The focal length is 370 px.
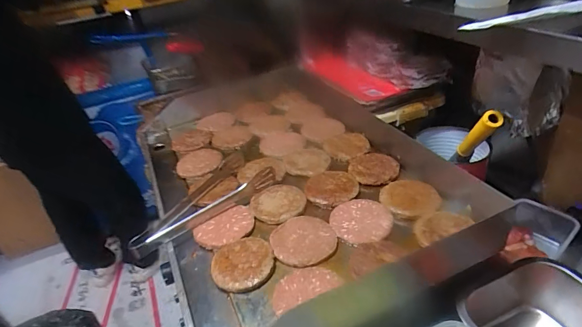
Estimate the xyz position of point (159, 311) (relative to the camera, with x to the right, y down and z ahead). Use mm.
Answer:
(-529, 597, 1487)

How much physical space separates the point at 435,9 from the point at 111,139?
138.3 centimetres

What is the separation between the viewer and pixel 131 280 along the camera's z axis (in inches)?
62.76

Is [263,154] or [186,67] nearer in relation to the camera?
[263,154]

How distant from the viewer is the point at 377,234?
0.582m

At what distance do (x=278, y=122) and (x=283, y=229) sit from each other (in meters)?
0.372

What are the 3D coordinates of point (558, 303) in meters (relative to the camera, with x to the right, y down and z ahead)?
(0.416, 0.218, 0.575)

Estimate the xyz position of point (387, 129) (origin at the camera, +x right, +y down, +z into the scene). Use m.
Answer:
(0.210, -0.075, 0.804)

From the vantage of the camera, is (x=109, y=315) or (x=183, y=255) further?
(x=109, y=315)

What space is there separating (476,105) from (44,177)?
1428 mm

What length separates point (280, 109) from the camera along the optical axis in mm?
973

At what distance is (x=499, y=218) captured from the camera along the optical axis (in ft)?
1.618

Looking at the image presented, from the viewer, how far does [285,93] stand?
1003 millimetres

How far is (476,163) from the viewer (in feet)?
2.295

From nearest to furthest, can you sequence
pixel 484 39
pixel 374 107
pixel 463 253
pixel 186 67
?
pixel 463 253 → pixel 484 39 → pixel 374 107 → pixel 186 67

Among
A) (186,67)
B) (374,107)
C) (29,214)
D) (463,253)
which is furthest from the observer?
(29,214)

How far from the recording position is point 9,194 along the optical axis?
1.602 metres

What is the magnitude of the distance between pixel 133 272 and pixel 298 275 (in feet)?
4.329

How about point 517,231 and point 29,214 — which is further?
point 29,214

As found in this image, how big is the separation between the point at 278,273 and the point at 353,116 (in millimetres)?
451

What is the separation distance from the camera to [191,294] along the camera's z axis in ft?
1.823

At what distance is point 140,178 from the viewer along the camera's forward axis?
5.519 feet

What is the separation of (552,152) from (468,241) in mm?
404
